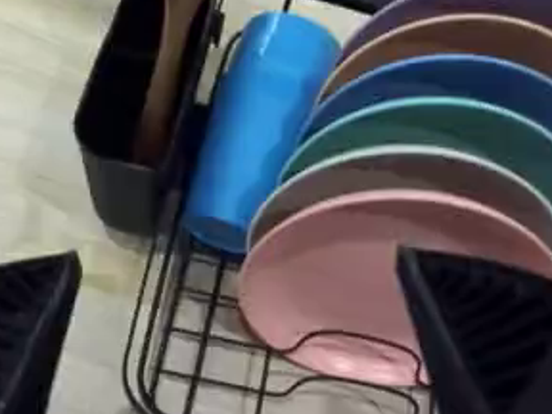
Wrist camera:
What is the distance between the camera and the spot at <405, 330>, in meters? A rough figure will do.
It's about 0.44 meters away.
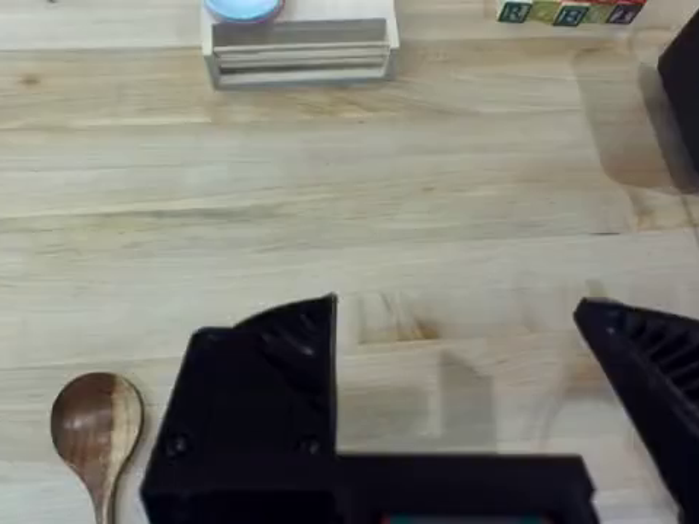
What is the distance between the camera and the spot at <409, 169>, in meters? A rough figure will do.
It's about 0.53 meters away.
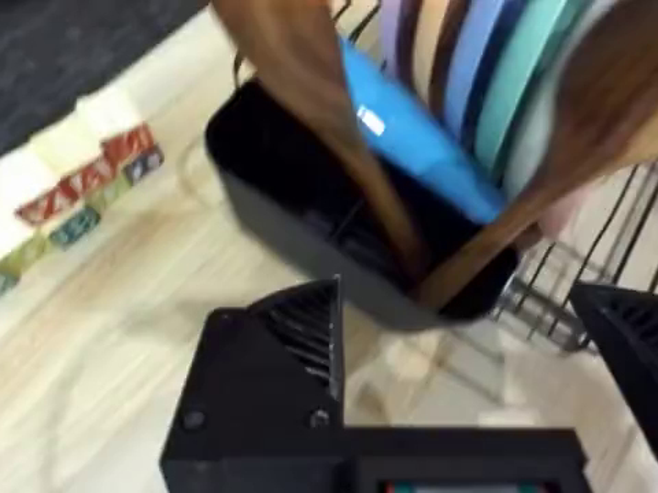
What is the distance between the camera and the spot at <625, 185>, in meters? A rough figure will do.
It's about 0.40 meters away.
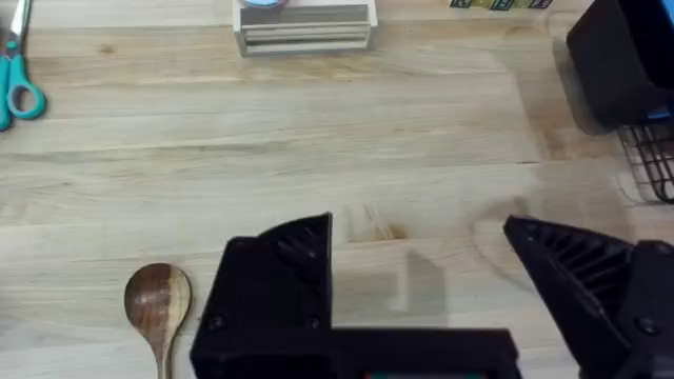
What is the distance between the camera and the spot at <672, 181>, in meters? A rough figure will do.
It's about 0.51 meters away.
